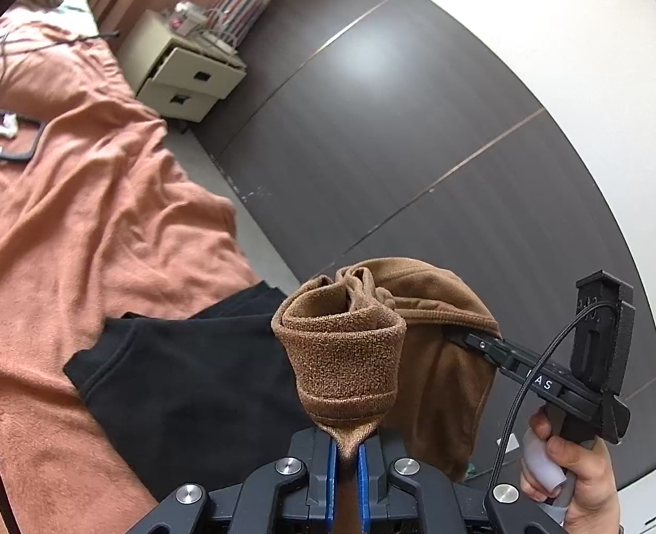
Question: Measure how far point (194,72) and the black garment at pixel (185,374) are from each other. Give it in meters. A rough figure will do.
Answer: 1.14 m.

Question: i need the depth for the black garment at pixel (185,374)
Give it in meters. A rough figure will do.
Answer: 0.21 m.

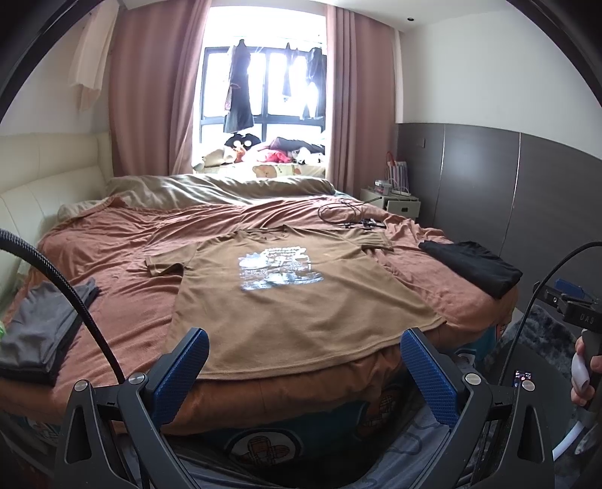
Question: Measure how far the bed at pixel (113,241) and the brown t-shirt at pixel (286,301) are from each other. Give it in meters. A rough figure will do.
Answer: 0.79 m.

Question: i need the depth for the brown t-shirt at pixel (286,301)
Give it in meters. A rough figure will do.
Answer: 0.46 m.

